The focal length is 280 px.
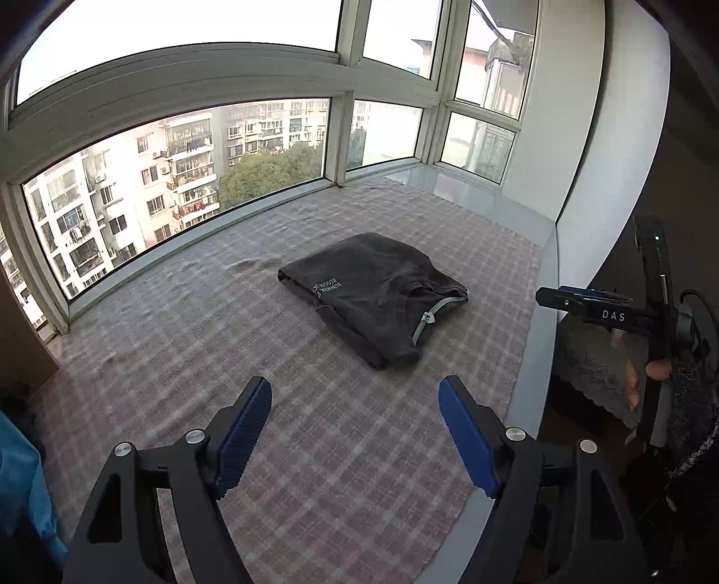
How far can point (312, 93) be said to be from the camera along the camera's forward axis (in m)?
0.59

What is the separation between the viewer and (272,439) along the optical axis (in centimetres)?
30.5

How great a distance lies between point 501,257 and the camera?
2.299 feet

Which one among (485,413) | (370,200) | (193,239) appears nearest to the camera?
(485,413)

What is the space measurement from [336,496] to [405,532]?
94 mm

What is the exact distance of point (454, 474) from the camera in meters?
0.29

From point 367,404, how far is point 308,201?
63.4 centimetres

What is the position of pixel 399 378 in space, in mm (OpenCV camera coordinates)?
(61, 109, 394)

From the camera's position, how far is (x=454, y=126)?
120.4cm

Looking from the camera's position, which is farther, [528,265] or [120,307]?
[528,265]

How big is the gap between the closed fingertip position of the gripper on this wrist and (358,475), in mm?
232

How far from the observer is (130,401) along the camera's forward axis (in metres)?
0.28

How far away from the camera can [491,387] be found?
15.58 inches

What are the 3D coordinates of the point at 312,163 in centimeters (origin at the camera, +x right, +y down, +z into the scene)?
(-14.7, -45.6, 81.8)

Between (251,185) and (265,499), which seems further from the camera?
(251,185)

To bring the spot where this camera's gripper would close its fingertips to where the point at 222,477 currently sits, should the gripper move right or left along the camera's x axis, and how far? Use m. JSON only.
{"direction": "left", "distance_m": 0.039}

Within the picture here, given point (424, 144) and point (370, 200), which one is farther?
point (424, 144)

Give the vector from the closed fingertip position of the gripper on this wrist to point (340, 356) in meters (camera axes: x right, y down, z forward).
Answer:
(-0.026, 0.043, 0.278)

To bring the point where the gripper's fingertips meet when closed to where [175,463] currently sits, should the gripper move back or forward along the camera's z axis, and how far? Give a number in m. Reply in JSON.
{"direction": "back", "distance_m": 0.072}

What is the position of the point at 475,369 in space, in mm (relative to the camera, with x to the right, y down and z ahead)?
(193, 109, 419)

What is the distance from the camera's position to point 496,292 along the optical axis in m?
0.58

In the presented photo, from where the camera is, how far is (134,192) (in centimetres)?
41.6

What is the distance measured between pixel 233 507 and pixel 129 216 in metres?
0.59

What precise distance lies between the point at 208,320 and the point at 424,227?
59.6 cm

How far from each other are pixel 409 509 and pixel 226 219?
0.72 metres

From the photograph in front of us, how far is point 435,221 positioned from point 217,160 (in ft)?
2.08

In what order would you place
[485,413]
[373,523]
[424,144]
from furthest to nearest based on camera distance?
1. [424,144]
2. [373,523]
3. [485,413]
